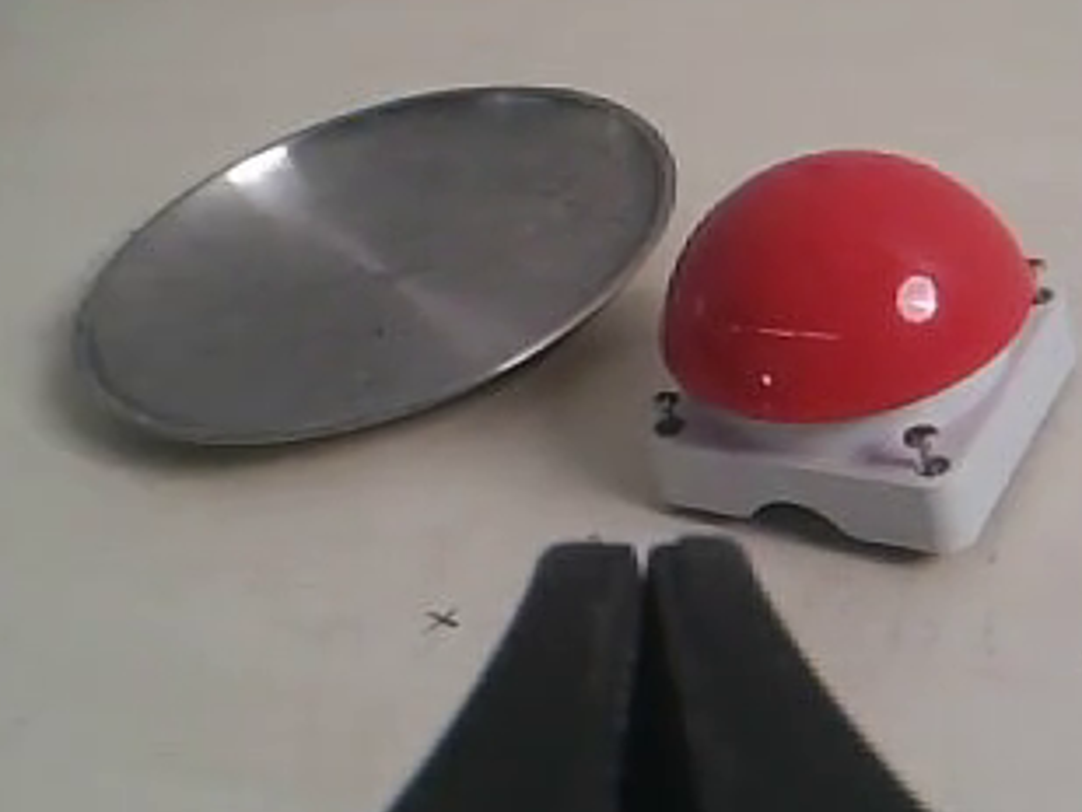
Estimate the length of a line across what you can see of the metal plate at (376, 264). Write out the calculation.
Physical span ≈ 19.9 cm
Edges: (83, 364), (671, 168)
Apparent span = √((671 - 83)² + (364 - 168)²) = 620 px
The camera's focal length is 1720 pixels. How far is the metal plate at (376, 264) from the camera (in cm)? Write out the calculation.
Distance = focal length · physical span / apparent span = 1720 · 19.9 / 620 = 55.2 cm
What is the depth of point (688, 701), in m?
0.093
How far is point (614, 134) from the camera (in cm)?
60.3
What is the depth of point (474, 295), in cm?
55.8
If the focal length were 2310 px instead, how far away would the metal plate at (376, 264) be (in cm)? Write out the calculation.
Distance = focal length · physical span / apparent span = 2310 · 19.9 / 620 = 74.1 cm
